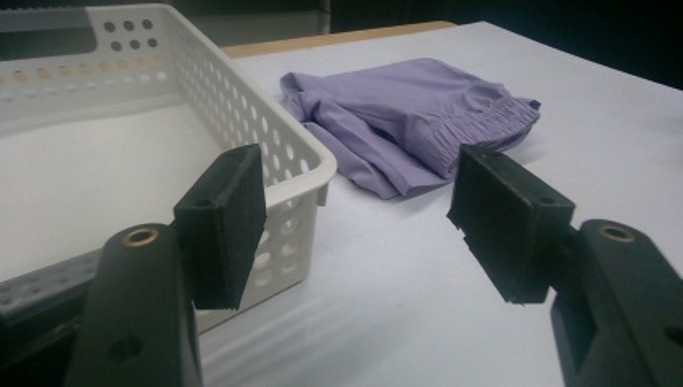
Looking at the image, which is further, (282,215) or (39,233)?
(39,233)

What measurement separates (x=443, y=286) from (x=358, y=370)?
72mm

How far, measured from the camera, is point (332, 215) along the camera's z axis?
0.243 meters

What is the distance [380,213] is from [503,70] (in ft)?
1.249

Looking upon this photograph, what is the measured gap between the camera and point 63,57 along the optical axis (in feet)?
0.956

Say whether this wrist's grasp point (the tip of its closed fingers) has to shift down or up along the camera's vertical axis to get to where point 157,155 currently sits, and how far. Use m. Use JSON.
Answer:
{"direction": "up", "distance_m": 0.026}

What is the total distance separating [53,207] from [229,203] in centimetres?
22.5

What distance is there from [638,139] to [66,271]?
49.1cm

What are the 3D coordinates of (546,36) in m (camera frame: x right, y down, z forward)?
(0.453, -0.349, 0.767)

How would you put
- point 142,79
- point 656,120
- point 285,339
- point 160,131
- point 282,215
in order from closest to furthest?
point 282,215
point 285,339
point 160,131
point 142,79
point 656,120

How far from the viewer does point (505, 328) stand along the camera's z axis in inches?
7.50

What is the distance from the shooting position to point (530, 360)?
17.9cm

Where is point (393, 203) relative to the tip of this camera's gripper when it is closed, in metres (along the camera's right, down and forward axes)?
(0.033, 0.012, 0.151)

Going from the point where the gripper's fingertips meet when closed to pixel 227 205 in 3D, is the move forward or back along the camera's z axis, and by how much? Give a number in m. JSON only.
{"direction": "back", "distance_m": 0.032}

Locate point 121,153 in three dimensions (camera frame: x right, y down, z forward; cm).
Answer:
(-17.6, -3.2, 27.7)

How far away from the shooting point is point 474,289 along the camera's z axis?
0.207m

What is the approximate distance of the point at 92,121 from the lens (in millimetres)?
308

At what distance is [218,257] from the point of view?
0.248 ft

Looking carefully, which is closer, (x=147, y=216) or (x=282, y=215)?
(x=282, y=215)

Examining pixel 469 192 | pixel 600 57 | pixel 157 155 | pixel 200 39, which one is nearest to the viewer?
pixel 469 192

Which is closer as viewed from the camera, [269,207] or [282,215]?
[269,207]

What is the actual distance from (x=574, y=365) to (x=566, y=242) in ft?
0.082

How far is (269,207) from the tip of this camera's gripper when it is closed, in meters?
0.037

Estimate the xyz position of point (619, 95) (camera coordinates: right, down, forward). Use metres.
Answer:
(0.373, -0.132, 0.466)

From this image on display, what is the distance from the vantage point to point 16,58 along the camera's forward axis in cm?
27.7

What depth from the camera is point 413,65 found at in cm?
43.6

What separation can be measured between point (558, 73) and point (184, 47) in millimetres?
509
